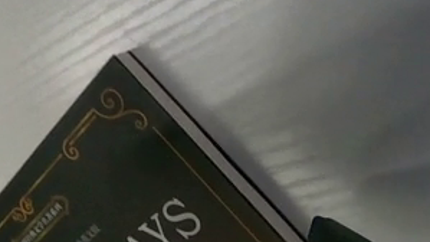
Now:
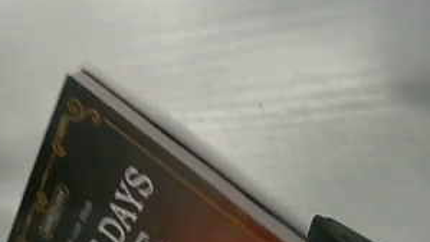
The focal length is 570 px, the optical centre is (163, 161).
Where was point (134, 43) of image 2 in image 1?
out of view
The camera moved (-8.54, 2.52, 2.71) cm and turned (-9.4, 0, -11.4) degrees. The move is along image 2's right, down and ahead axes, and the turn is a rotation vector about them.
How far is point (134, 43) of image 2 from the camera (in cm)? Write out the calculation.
In image 1: out of view, so can't triangulate
Depth by eye ≈ 22.5 cm
